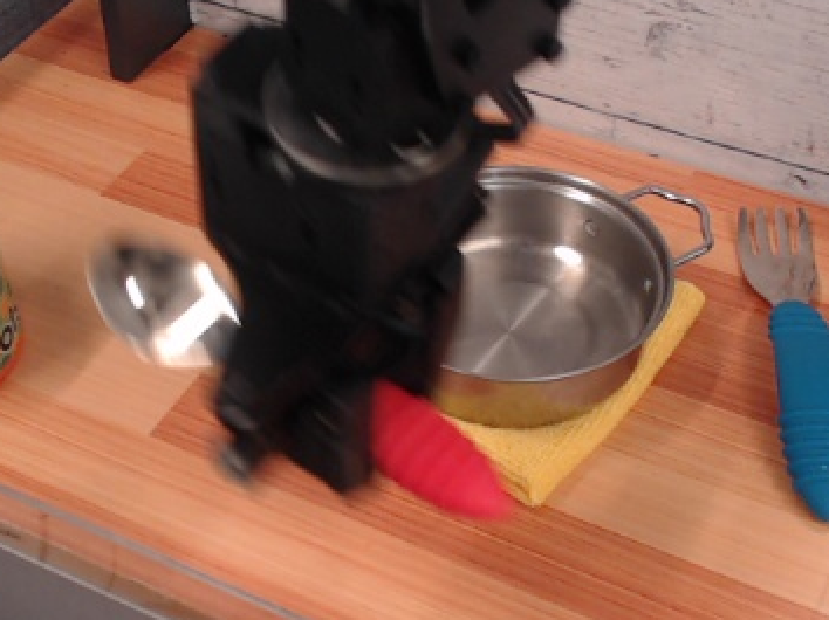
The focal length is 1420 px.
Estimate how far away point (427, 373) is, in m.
0.364
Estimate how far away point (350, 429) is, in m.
0.322
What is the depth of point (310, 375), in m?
0.311
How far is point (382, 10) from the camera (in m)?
0.249
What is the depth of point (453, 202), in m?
0.331
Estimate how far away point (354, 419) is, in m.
0.322
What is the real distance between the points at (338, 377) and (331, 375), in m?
0.002
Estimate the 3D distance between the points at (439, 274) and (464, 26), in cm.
9.8
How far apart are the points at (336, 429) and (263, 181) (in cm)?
5.9
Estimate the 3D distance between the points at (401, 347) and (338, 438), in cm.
4.7
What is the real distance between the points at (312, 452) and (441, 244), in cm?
6.1
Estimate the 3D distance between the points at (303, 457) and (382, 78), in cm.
12.6
